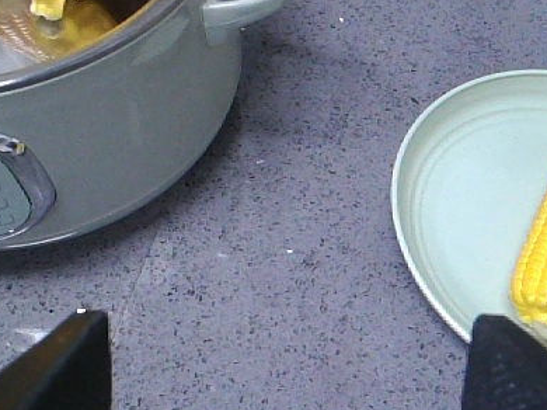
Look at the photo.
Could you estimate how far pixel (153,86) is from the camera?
295 mm
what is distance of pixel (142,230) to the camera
378 mm
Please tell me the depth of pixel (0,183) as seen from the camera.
284 mm
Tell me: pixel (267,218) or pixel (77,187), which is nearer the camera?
Pixel (77,187)
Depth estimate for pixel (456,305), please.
347 mm
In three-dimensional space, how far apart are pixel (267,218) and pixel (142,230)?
68 mm
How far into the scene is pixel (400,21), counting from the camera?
468 mm
